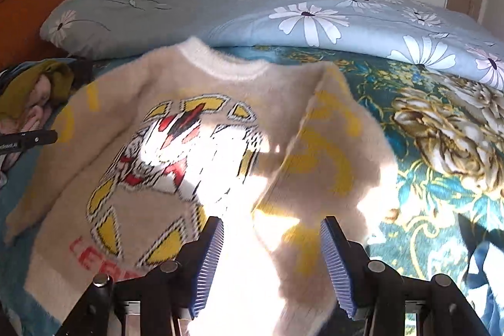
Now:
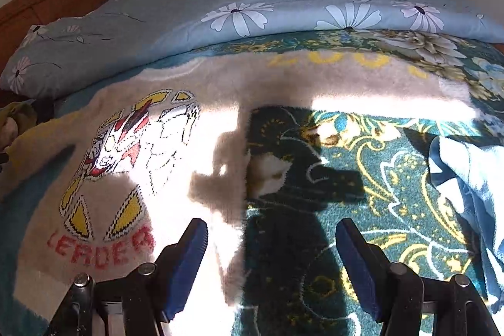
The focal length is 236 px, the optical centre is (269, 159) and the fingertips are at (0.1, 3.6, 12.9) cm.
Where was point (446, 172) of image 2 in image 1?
[481, 276]
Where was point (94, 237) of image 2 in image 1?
[125, 259]
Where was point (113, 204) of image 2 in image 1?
[150, 230]
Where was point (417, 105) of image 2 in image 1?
[475, 184]
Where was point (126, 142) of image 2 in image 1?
[171, 153]
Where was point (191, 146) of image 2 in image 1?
[248, 188]
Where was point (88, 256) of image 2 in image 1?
[116, 277]
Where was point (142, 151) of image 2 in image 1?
[189, 172]
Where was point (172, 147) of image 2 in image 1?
[225, 181]
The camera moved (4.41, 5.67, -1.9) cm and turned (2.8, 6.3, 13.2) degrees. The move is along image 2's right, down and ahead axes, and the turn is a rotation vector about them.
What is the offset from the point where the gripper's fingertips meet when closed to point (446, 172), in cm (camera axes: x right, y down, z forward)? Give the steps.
Match in image 1: (481, 276)
Lens distortion: too large to triangulate
Estimated depth ~ 16.0 cm
Right of the camera ~ 15.2 cm
Down from the camera ~ 1.2 cm
From the fingertips = (right, down, depth) - fingertips = (15.2, 1.2, 16.0) - (0.1, 3.6, 12.9) = (15.1, -2.4, 3.1) cm
Between the fingers? no
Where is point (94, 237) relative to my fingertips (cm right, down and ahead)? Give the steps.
Match in image 1: (125, 259)
Lens distortion: too large to triangulate
Estimated depth ~ 17.3 cm
Right of the camera ~ -17.0 cm
Down from the camera ~ 7.6 cm
From the fingertips = (right, down, depth) - fingertips = (-17.0, 7.6, 17.3) - (0.1, 3.6, 12.9) = (-17.1, 4.0, 4.4) cm
Between the fingers? no
